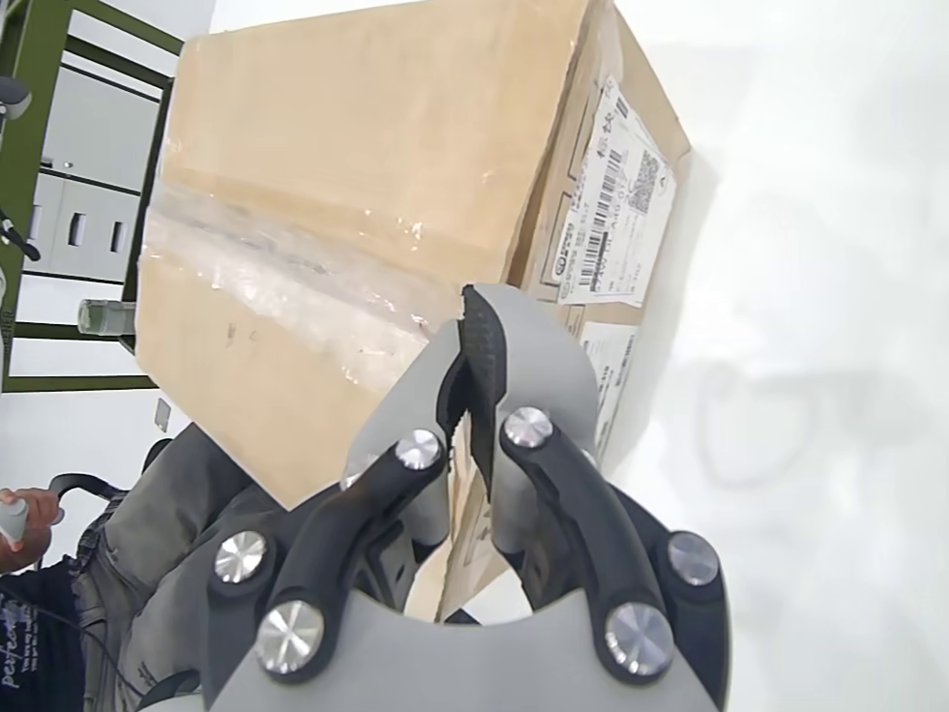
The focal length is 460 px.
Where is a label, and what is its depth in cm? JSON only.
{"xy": [617, 215], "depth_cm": 20.4}
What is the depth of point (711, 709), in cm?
4.9
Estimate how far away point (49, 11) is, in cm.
62.6
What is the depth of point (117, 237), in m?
1.62
